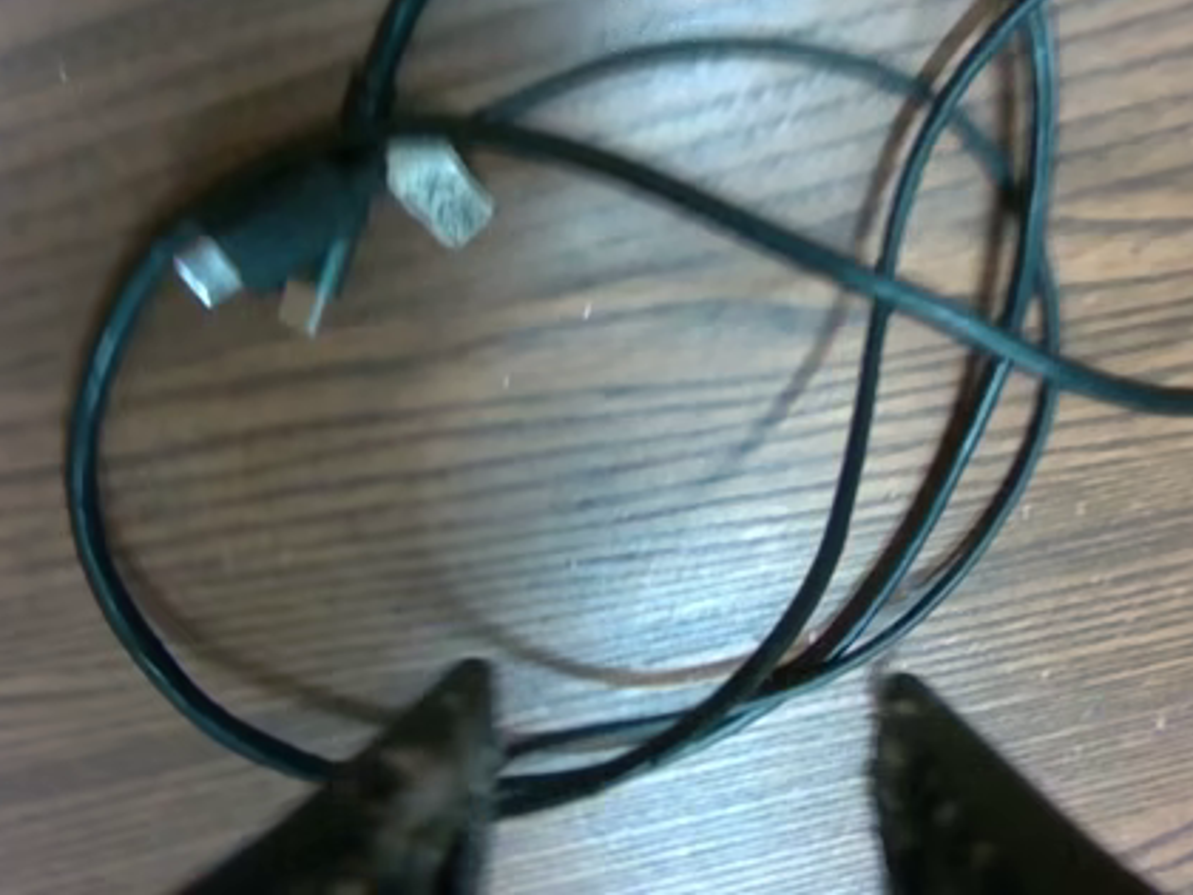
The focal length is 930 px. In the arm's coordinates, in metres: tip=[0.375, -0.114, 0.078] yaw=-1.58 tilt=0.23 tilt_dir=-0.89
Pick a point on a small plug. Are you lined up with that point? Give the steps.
Small plug: pixel (282, 217)
Going straight down, the gripper lands at: (613, 425)
Gap right in the image ≈ -0.050 m
Gap up in the image ≈ 0.043 m
Image right, in the arm's axes = (cos(yaw), sin(yaw)) = (cos(-1.58), sin(-1.58)) = (-0.009, -1.000)
Image up, in the arm's axes = (-sin(yaw), cos(yaw)) = (1.000, -0.009)
Move = gap right × image right + gap up × image up = -0.050 × (-0.009, -1.000) + 0.043 × (1.000, -0.009) = (0.043, 0.050) m
Target = tip + move = (0.375, -0.114) + (0.043, 0.050) = (0.418, -0.064) m
Length of the move = √(0.043² + 0.050²) = 0.066 m
Lined up (within 0.02 m)? 0.066 ≥ 0.02, so no
